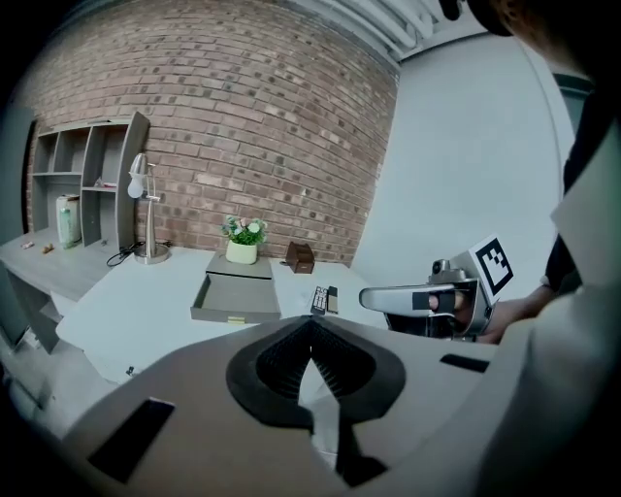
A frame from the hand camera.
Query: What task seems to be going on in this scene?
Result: Someone seems to be using hand-held grippers to handle items at a white table, perhaps to put things in or close an open box.
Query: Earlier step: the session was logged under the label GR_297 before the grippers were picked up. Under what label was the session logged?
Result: GR_297
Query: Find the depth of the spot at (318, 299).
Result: That's 0.525 meters.
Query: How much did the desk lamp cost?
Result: The photo can't tell us what the lamp cost.
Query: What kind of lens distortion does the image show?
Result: Wide-angle fisheye distortion with dark corners
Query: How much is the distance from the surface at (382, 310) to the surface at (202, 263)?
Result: They're about 0.672 meters apart.
